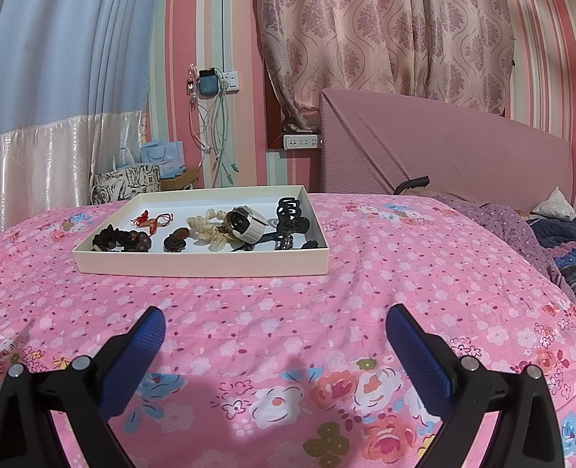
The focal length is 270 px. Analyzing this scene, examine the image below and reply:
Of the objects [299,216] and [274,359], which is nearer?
[274,359]

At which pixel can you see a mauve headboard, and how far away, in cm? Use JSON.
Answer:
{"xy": [448, 146], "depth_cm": 103.6}

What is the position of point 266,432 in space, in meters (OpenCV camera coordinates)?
(-0.011, 0.121, 0.132)

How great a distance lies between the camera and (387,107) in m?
0.994

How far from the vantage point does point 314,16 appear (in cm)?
82.8

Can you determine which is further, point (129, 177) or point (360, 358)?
point (129, 177)

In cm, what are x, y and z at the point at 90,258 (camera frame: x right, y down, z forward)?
(-24.7, 3.2, 27.2)

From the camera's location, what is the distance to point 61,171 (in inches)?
21.03

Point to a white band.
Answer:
[254,224]

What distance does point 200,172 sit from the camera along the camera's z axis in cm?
114.9

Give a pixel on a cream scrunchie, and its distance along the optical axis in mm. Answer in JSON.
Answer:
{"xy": [210, 231], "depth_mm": 366}

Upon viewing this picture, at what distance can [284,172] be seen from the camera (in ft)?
3.841

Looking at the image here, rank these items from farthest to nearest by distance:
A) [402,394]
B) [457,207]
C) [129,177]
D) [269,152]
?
1. [269,152]
2. [457,207]
3. [129,177]
4. [402,394]

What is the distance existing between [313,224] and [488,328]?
0.256 metres

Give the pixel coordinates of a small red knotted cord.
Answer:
(153, 223)

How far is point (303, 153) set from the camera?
1.139 m

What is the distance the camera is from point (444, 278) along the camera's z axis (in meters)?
0.272

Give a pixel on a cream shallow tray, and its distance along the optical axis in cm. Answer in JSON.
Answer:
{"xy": [203, 264], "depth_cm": 28.4}

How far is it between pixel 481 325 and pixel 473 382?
0.208m

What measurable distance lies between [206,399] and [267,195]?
15.39 inches

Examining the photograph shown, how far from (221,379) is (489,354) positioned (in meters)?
0.223

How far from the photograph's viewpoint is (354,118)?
99.2 cm
